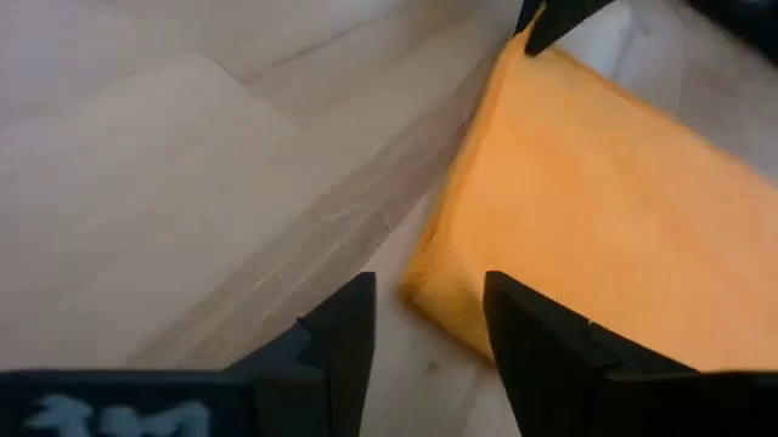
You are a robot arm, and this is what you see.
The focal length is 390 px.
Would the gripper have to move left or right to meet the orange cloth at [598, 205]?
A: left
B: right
B: right
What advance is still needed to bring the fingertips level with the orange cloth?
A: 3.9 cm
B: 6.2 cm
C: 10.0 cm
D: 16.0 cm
B: 6.2 cm
